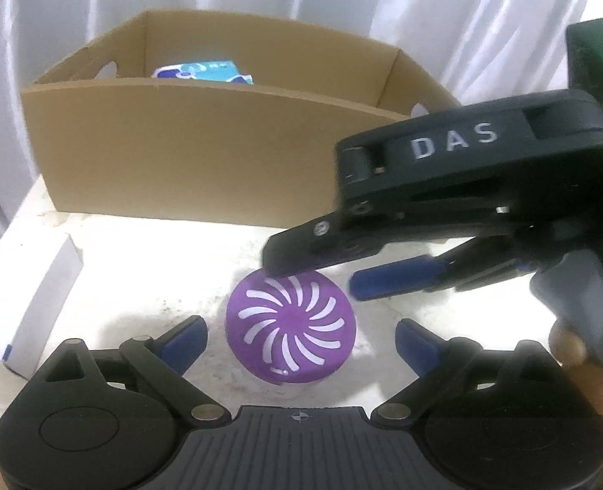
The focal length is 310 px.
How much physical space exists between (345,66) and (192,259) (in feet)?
1.05

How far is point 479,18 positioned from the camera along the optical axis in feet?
1.28

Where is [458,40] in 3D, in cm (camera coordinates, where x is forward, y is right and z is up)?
(43.0, 28.4, 37.3)

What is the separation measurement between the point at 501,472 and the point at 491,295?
199 millimetres

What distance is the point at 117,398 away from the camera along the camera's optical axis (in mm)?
59

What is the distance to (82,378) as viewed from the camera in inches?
2.47

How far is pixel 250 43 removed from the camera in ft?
1.04

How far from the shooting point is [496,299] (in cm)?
20.3

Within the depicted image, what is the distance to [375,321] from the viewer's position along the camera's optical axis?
0.17 meters

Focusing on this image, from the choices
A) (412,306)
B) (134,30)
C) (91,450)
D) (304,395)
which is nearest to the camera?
(91,450)

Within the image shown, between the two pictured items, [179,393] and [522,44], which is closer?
[179,393]

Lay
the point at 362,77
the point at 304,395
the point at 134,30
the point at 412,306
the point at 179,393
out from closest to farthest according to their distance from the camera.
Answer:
the point at 179,393
the point at 304,395
the point at 412,306
the point at 134,30
the point at 362,77

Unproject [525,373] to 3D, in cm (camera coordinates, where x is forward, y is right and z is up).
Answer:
(6.8, 6.4, -3.6)

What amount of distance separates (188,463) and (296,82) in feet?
1.31

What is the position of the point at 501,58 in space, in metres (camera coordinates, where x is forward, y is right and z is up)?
(0.464, 0.411, 0.387)

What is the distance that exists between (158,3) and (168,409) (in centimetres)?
48.4

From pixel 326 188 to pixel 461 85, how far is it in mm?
538

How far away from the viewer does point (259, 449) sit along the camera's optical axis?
5.0 centimetres

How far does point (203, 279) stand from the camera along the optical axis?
0.16m

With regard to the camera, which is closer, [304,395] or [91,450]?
[91,450]

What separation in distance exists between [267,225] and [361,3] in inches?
16.04

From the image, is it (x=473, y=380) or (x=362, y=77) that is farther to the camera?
(x=362, y=77)

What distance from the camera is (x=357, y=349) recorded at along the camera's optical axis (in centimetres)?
15.6
